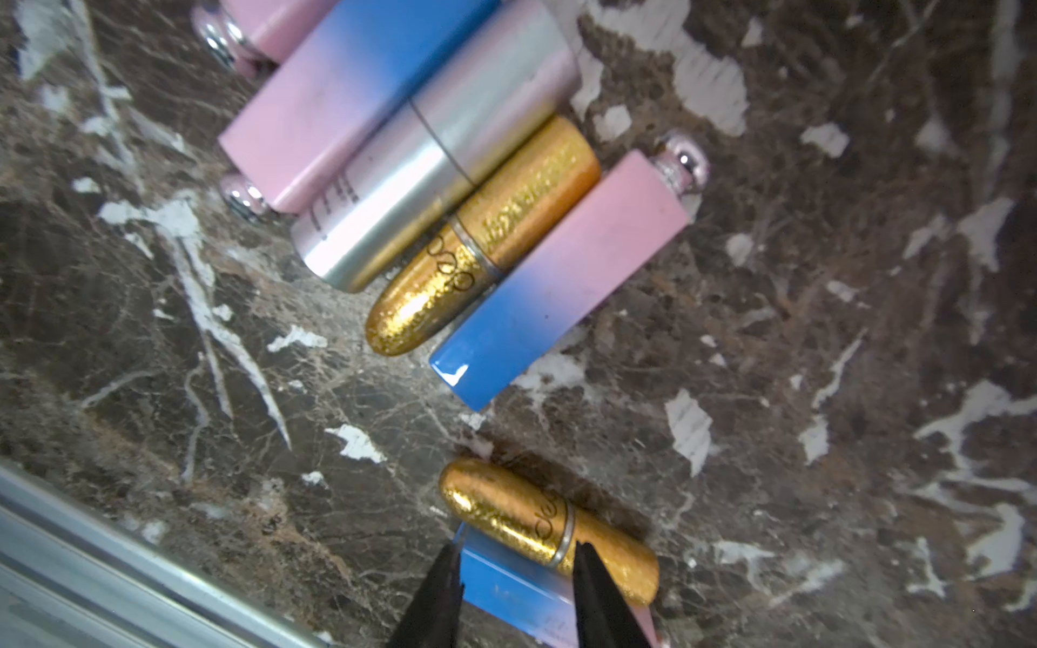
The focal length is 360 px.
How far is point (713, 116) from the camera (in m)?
0.093
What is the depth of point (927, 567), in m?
0.122
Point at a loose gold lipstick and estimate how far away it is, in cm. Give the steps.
Location: (522, 516)
Edge pixels: (442, 472), (658, 589)
Size in the image = √((658 − 442)² + (589 − 472)²) = 246 px
Actual size ≈ 7.5 cm
Distance from the camera = focal length × actual size / size in the image = 360 × 7.5 / 246 = 11.0 cm
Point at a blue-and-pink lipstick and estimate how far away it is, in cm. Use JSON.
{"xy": [505, 594], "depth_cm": 11.3}
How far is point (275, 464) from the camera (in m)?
0.131
